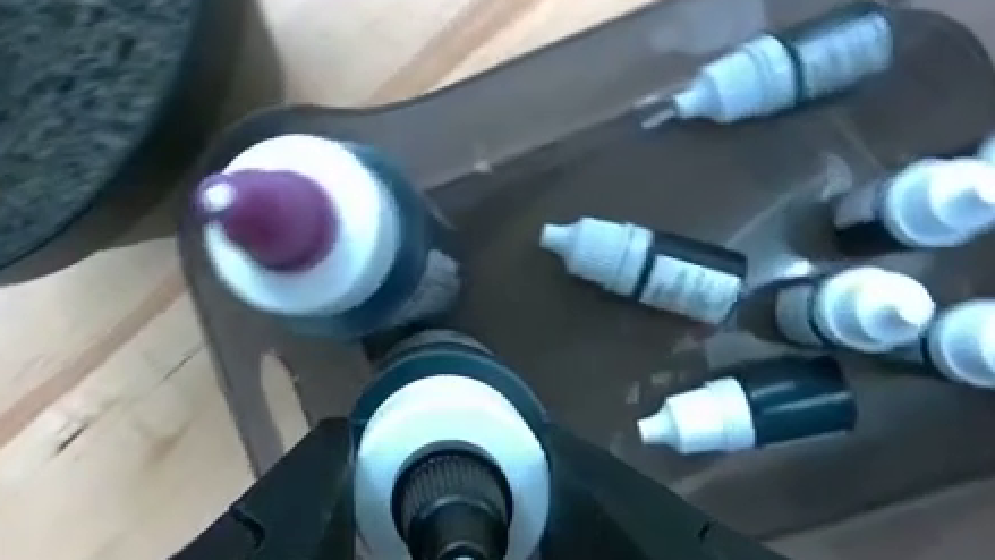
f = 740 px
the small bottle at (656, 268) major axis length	0.049 m
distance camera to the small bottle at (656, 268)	0.177 m
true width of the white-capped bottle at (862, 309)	0.018 m
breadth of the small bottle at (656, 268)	0.017 m
